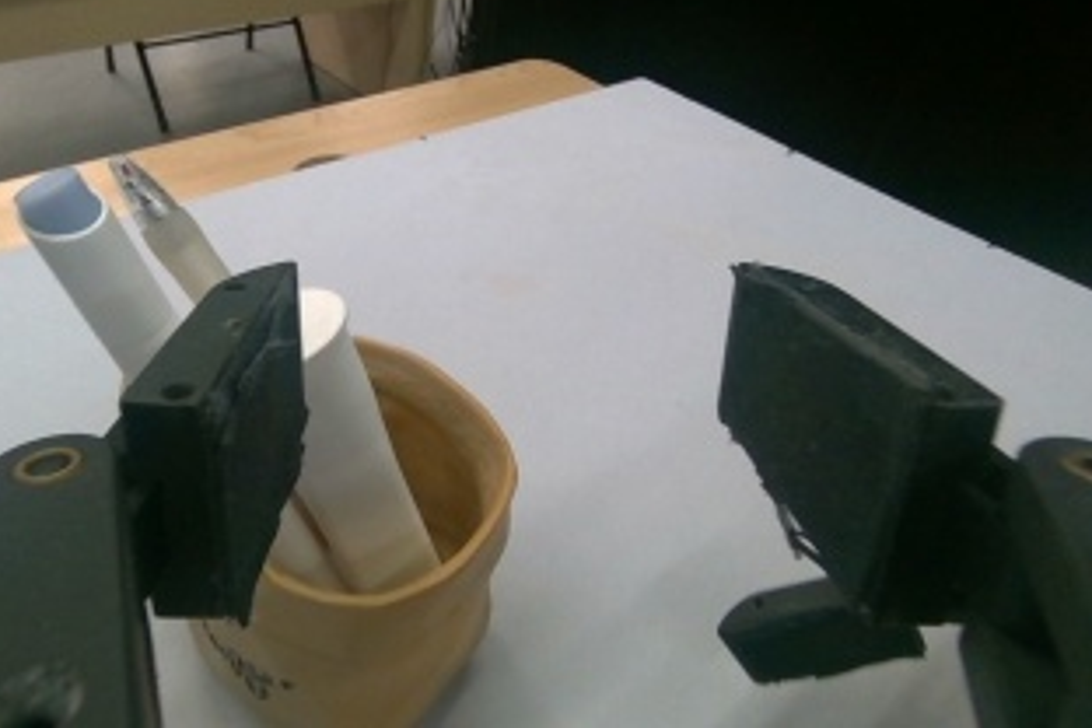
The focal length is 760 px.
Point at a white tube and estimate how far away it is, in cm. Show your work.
Position in the image: (68, 222)
Endpoints: (68, 289), (132, 246)
Apparent span = √((132 - 68)² + (289 - 246)²) = 77 px
Real span ≈ 1.2 cm
Distance from the camera = focal length · real span / apparent span = 760 · 1.2 / 77 = 11.8 cm
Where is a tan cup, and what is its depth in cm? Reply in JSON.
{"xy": [341, 659], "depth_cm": 15.3}
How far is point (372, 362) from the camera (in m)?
0.196
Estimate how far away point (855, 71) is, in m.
0.911
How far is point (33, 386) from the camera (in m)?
0.279
